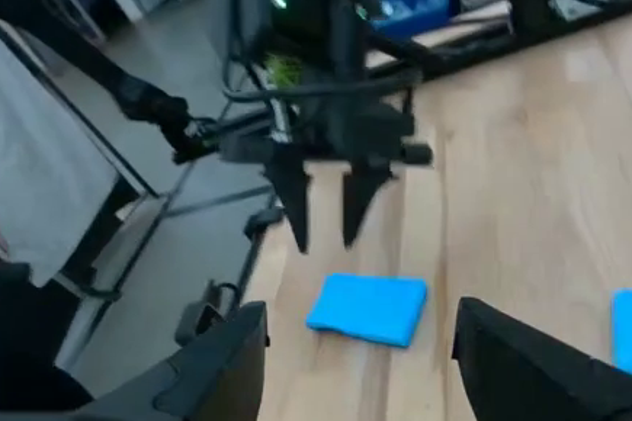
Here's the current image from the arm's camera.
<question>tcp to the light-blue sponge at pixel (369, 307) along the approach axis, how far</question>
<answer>Approx. 27.6 centimetres</answer>
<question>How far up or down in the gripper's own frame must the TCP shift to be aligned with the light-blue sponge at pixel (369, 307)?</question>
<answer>15.1 centimetres down</answer>
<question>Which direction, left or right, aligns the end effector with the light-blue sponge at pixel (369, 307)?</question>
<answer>Right</answer>
